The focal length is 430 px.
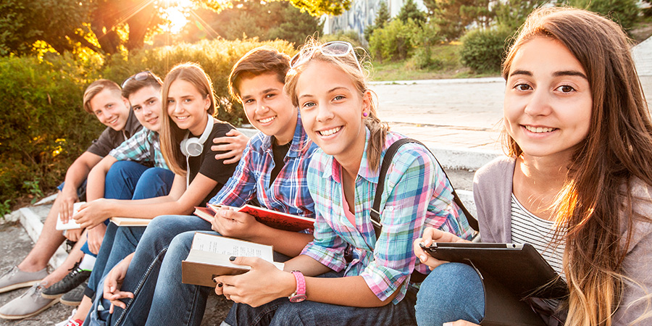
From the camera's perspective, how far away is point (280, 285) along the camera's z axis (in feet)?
5.63

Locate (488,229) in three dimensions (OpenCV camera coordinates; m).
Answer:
(0.66, 0.27, 1.74)

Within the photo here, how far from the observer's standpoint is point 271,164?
246 centimetres

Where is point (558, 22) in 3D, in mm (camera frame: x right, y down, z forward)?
(727, -439, 1338)

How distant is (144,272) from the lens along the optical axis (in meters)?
2.26

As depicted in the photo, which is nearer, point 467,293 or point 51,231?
point 467,293

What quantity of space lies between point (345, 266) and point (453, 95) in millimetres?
8150

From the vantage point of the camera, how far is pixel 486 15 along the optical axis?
20.5 metres

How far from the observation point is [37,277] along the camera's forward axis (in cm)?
343

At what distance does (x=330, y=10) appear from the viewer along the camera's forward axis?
10094mm

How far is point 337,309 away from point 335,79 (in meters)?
0.96

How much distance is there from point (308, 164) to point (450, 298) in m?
1.06

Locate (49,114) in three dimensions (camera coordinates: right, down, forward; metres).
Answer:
(-3.40, -0.60, 5.25)

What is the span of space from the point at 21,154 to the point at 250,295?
500 centimetres

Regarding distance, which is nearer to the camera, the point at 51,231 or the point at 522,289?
the point at 522,289

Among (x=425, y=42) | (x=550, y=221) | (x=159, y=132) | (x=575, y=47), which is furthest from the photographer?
(x=425, y=42)

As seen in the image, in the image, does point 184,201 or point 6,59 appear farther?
point 6,59

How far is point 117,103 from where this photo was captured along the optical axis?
3.87 meters

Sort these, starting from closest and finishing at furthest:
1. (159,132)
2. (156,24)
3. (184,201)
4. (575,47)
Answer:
(575,47)
(184,201)
(159,132)
(156,24)

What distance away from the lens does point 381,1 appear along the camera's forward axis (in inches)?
1067

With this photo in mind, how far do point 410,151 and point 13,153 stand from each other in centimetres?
545

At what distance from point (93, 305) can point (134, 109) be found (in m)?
1.67

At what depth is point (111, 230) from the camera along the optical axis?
2.80m
